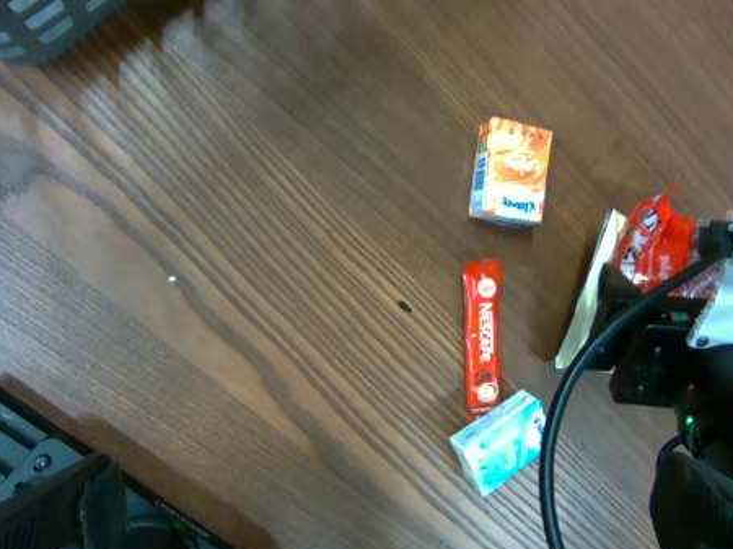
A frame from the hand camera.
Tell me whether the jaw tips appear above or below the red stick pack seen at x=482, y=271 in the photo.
below
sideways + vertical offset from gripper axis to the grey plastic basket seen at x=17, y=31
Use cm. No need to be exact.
left by 19 and up by 8
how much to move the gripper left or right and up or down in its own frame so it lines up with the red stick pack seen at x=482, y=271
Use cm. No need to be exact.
right by 7 and down by 9
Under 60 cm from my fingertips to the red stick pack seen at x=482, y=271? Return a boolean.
true
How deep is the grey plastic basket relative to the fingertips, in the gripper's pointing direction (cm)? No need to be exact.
23
